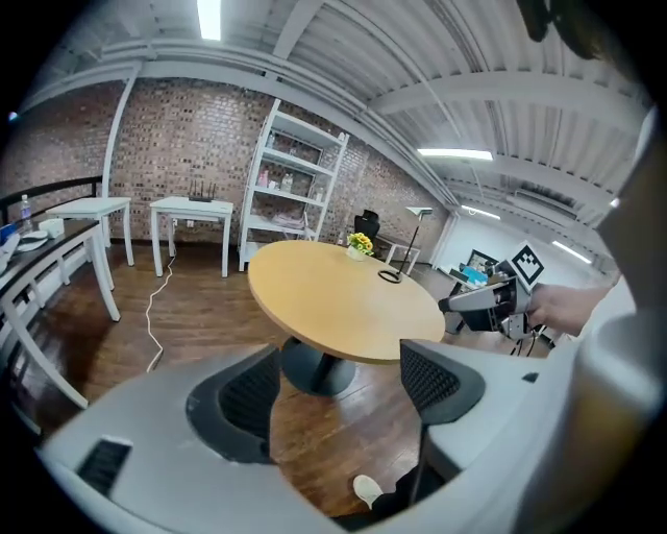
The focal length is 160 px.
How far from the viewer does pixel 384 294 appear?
737 millimetres

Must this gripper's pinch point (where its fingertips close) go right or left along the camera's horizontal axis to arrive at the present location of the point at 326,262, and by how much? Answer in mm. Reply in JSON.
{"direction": "left", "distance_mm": 75}

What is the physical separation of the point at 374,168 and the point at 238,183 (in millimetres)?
2721

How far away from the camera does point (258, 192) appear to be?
2201 millimetres

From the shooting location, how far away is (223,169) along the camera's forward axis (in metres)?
1.785

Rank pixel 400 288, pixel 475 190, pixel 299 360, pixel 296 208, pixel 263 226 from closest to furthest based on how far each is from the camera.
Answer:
pixel 400 288
pixel 299 360
pixel 263 226
pixel 296 208
pixel 475 190

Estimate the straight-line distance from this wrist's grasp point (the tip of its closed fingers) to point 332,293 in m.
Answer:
0.508

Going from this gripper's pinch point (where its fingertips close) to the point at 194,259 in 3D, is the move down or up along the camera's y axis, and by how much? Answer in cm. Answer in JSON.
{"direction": "up", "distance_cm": 12.5}

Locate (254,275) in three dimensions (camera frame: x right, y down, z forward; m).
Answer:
(-0.313, 0.043, 0.548)

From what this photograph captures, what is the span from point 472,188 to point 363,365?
210.82 inches

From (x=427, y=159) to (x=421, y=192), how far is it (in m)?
1.140

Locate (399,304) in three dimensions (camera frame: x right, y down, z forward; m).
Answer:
(0.284, 0.184, 0.691)

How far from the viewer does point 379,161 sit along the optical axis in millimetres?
3096

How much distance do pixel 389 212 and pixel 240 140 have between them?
11.652 ft

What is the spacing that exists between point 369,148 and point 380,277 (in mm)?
3181

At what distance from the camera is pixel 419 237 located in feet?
17.252

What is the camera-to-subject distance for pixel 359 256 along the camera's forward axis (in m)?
1.078

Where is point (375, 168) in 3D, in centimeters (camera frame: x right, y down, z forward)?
(82.7, -212.8, 312.3)

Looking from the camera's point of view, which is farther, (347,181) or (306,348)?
(347,181)

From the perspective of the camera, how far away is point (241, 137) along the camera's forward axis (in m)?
1.698

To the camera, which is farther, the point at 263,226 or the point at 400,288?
the point at 263,226

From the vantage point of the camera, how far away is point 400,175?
11.821 ft

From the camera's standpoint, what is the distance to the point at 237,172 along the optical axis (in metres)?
1.908

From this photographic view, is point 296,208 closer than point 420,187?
Yes

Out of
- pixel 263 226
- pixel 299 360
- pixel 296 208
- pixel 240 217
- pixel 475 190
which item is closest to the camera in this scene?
pixel 299 360

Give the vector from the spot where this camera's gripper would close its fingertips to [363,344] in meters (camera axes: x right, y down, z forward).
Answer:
(0.061, 0.171, 0.297)

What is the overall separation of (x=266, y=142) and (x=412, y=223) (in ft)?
14.818
